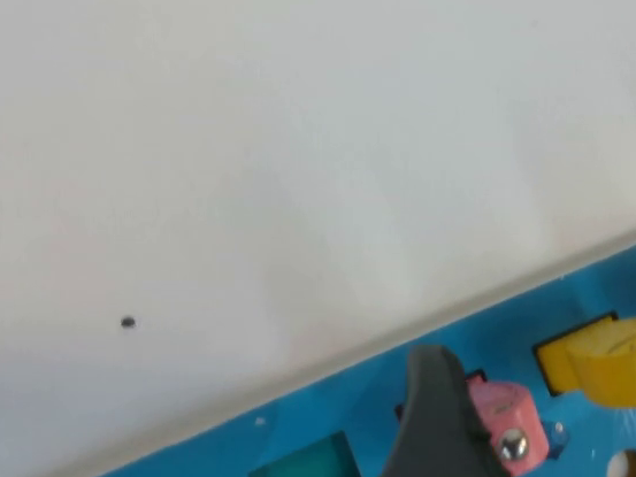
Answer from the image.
(1) which one closer to camera, the yellow peg located at 626,359 or the point at 60,204?
Solution: yellow peg located at 626,359
(2) Is the point at 311,24 more remote from the camera than the point at 514,425? (yes/no)
Solution: Yes.
(3) Range to the point at 608,187, in millimeters?
Solution: 188
(4) Report the depth value at the point at 128,115. Measure in millimeters.
Solution: 175
